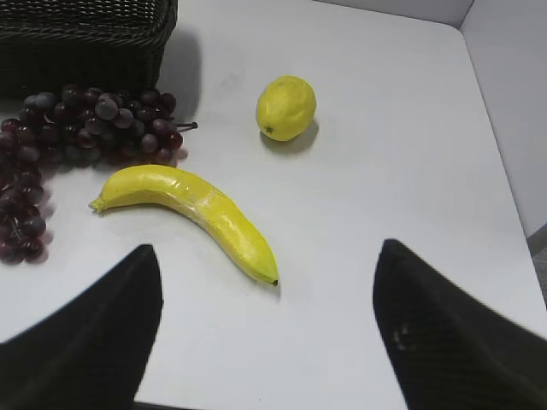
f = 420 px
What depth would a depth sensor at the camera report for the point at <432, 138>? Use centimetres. 48.8 cm
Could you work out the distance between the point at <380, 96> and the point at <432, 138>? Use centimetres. 8.7 cm
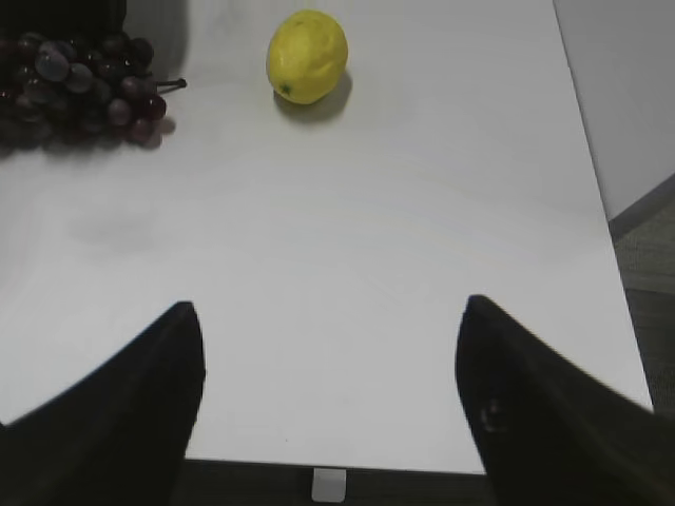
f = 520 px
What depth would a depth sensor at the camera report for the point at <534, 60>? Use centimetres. 51.7 cm
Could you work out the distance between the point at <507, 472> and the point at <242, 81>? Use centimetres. 42.2 cm
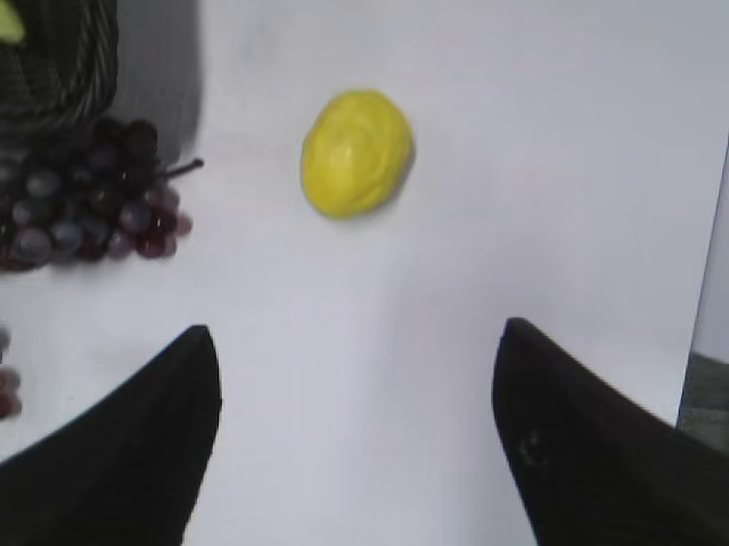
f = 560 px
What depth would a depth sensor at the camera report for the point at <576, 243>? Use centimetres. 37.5 cm
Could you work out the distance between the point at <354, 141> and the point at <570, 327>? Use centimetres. 19.6 cm
